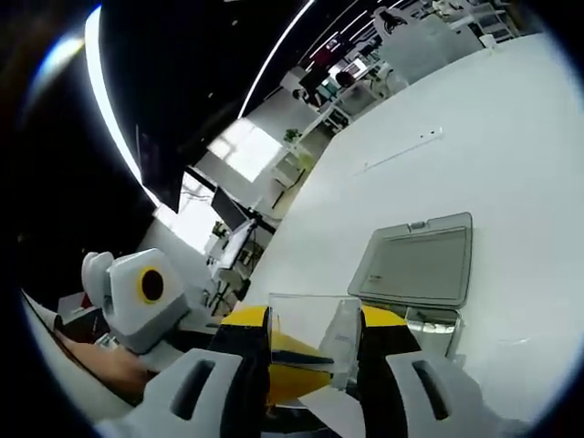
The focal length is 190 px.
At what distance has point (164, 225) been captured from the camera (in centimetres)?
336.6

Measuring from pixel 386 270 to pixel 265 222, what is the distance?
0.924 metres

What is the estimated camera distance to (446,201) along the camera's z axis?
0.799 feet

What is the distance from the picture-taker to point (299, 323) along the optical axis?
9.1 cm

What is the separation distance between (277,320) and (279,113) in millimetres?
6039

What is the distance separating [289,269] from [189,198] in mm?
4036

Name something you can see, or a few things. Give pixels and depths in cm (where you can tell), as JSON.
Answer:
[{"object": "box", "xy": [421, 265], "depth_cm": 21.0}, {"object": "clear plastic divider", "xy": [315, 330]}]

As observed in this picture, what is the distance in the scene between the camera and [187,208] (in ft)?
11.823

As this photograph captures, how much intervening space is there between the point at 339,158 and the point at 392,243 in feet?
2.047

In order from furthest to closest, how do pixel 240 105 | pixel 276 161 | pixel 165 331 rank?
pixel 276 161
pixel 240 105
pixel 165 331

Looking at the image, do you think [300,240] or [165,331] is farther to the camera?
[300,240]

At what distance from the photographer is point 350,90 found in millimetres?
1578

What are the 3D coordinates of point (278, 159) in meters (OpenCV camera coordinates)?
(-0.779, -1.716, 5.001)

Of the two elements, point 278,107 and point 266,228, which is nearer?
point 266,228

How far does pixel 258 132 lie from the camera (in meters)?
4.829

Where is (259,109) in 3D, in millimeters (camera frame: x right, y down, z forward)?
(-1404, -3299, 4838)

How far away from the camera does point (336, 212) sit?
0.528 m

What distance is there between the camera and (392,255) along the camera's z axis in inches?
10.10
